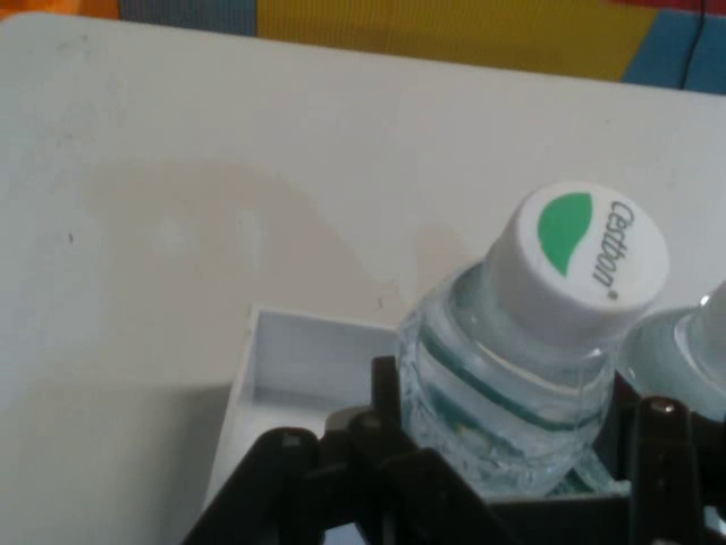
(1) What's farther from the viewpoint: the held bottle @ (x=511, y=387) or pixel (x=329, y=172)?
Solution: pixel (x=329, y=172)
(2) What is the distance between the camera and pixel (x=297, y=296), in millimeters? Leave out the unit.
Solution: 392
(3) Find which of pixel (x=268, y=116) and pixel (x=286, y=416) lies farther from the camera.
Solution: pixel (x=268, y=116)
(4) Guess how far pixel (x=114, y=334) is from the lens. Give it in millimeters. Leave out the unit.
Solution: 363
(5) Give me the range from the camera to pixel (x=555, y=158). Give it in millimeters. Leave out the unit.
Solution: 486
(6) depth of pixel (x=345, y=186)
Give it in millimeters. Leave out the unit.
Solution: 443
